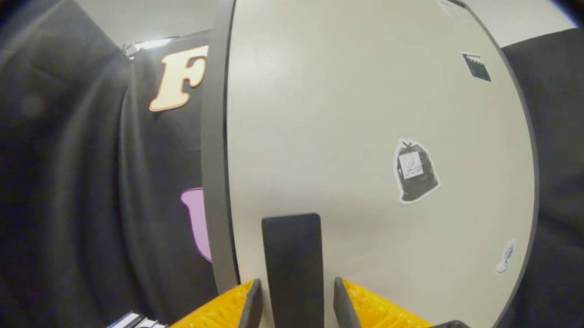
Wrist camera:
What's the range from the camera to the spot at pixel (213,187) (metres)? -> approx. 0.151m
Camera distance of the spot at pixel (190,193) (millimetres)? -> approx. 670mm
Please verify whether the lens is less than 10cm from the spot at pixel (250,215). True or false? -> false
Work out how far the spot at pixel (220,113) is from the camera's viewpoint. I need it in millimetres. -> approx. 157mm
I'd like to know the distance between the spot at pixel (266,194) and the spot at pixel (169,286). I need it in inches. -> approx. 29.6in
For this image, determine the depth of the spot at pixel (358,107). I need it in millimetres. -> approx. 163mm
